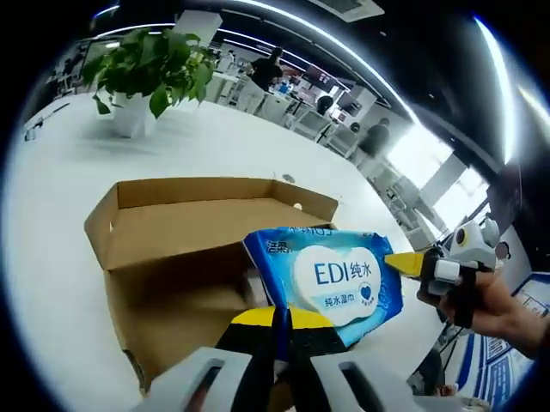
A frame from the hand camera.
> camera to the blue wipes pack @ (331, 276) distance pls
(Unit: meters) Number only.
0.141
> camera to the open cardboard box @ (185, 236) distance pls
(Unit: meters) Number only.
0.157
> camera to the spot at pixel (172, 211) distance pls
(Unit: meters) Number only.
0.211
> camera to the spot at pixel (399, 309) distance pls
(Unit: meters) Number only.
0.163
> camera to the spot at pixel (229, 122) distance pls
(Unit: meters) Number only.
0.618
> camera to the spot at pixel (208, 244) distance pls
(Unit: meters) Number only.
0.154
